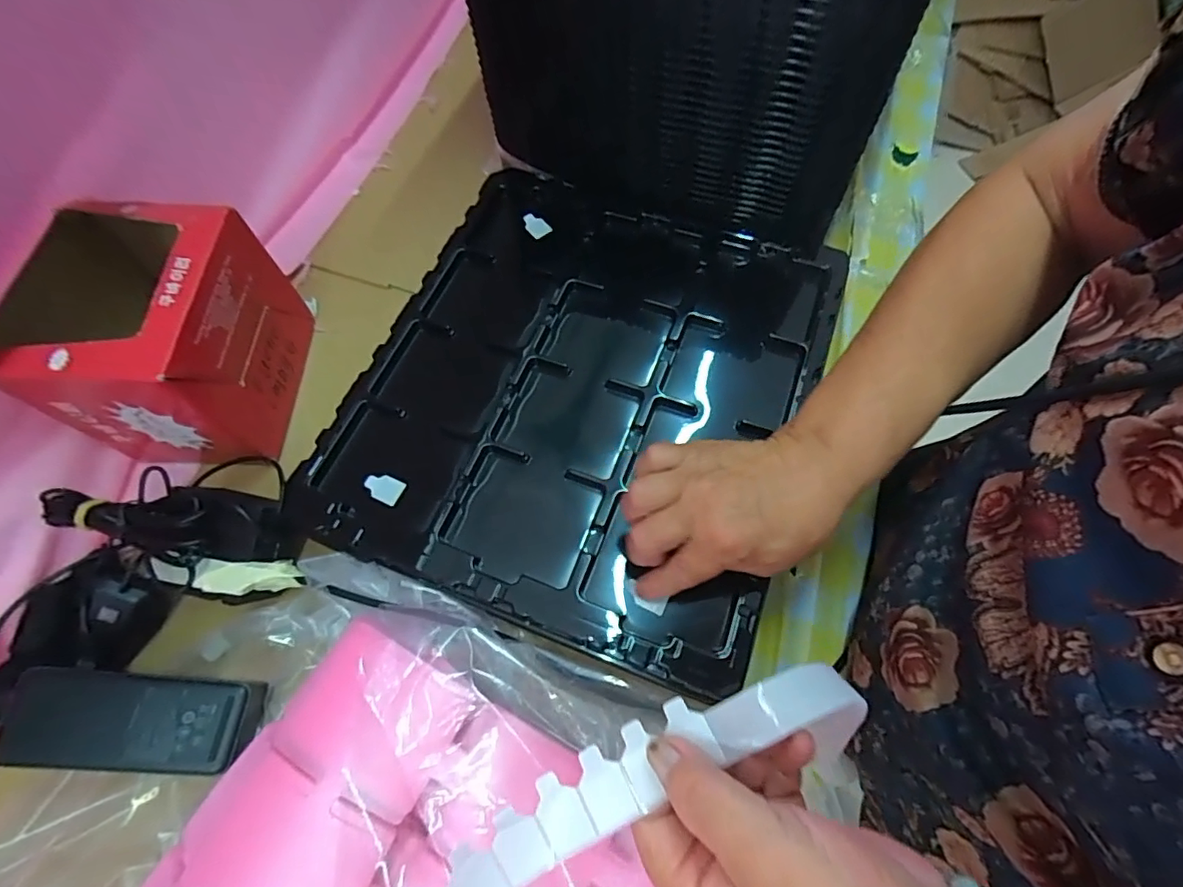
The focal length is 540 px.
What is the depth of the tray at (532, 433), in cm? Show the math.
Opposite edges: (295, 471), (768, 591)
Real size: about 39.2 cm
Size in the image = sqrt((768 - 295)^2 + (591 - 471)^2) = 488 px
Distance from the camera = focal length * real size / size in the image = 540 * 39.2 / 488 = 43.4 cm
